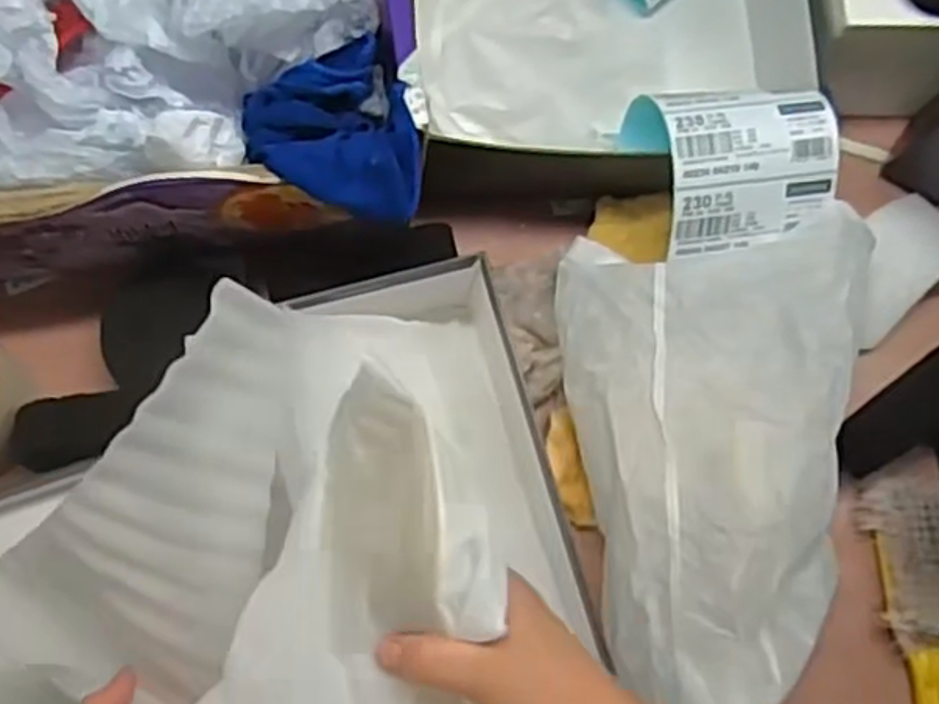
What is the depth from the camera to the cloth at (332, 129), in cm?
53.6
